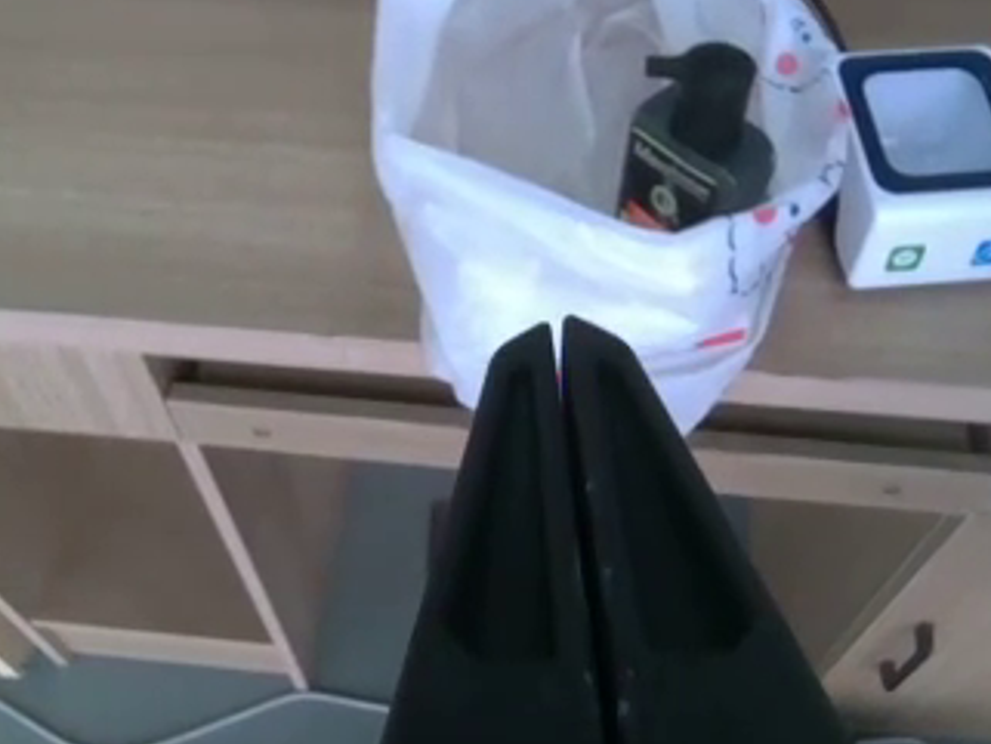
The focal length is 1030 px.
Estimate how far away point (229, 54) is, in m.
0.64
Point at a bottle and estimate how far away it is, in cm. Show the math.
Pixel: (699, 152)
Endpoints: (631, 137), (767, 137)
Apparent size = 767 - 631 = 136 px
Real size ~ 6.0 cm
Distance from the camera = focal length * real size / apparent size = 1030 * 6.0 / 136 = 45.4 cm
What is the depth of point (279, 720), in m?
1.13
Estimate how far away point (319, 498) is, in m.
1.07
